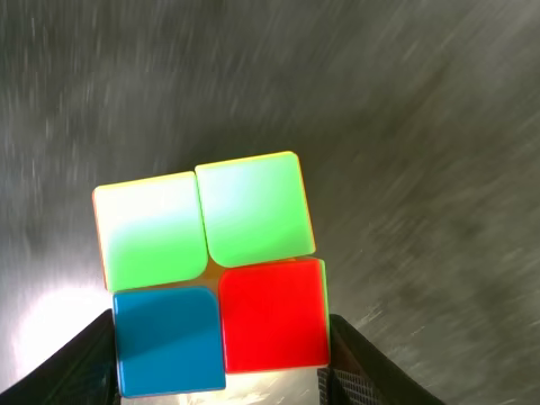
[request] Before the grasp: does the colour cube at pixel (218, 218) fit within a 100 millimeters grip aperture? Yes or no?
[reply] yes
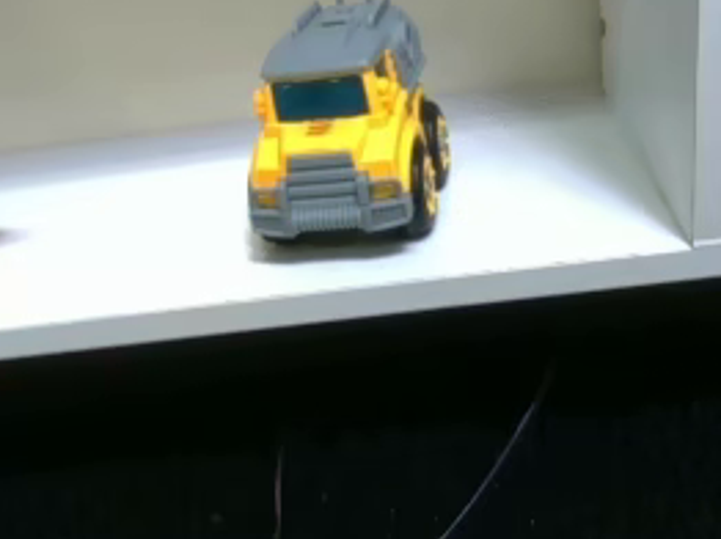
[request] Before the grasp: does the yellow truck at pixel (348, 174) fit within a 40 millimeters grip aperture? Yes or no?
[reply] no
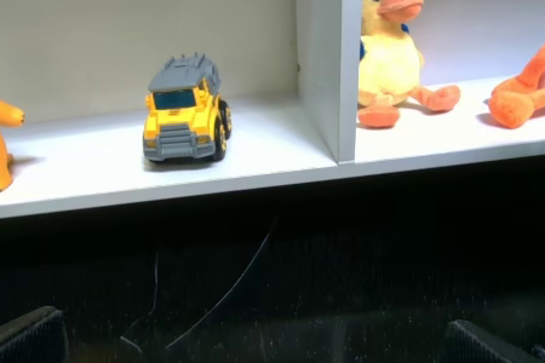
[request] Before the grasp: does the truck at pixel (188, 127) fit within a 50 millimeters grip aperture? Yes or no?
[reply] no
